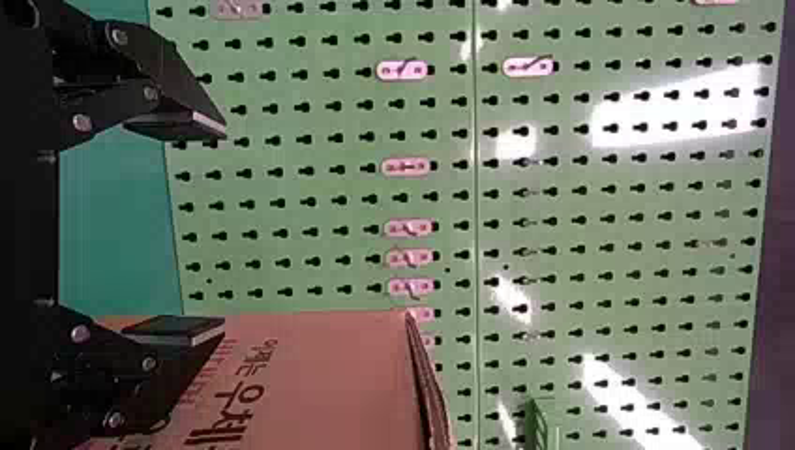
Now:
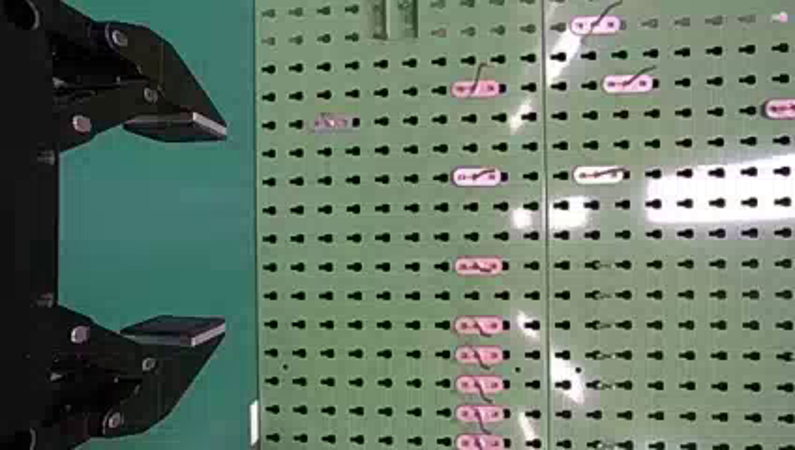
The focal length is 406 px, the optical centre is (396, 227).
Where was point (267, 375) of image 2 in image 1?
[190, 291]
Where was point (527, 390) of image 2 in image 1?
[457, 290]
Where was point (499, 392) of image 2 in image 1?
[429, 293]
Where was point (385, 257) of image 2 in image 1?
[308, 161]
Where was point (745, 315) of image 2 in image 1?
[660, 206]
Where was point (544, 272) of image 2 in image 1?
[472, 171]
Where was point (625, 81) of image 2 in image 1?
out of view
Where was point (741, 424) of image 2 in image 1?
[652, 308]
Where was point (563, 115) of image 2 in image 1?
out of view
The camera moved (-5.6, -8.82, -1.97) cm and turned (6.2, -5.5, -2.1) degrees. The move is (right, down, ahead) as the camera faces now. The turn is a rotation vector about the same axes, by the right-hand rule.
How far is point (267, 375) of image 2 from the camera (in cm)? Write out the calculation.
Match in image 1: (190, 291)
Lens distortion: small
With the camera's turn undone = (190, 291) rotated by (-6.2, 5.5, 2.1) degrees = (230, 326)
Disparity in y = 326 − 375 = -49 px
Pixels from centre = 326 − 227 = 99 px
Depth = (focal length × move down − pixels from centre × move ahead) / disparity = (406 × (-8.82) − 99 × (-1.97)) / (-49) = (-3580.92 − (-195.03)) / (-49) = -3385.89 / (-49) = 69.1 cm
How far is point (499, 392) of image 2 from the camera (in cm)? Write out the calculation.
Match in image 1: (429, 293)
Lens distortion: small
With the camera's turn undone = (429, 293) rotated by (-6.2, 5.5, 2.1) degrees = (467, 342)
Disparity in y = 342 − 392 = -50 px
Pixels from centre = 342 − 227 = 115 px
Depth = (focal length × move down − pixels from centre × move ahead) / disparity = (406 × (-8.82) − 115 × (-1.97)) / (-50) = (-3580.92 − (-226.55)) / (-50) = -3354.37 / (-50) = 67.1 cm
